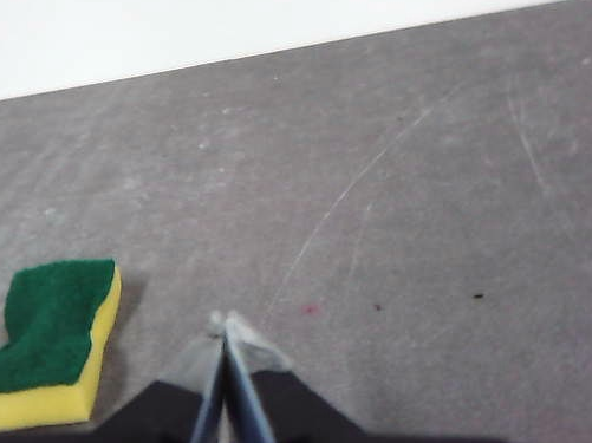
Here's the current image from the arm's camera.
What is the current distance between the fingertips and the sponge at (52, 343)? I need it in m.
About 0.178 metres from the sponge at (52, 343).

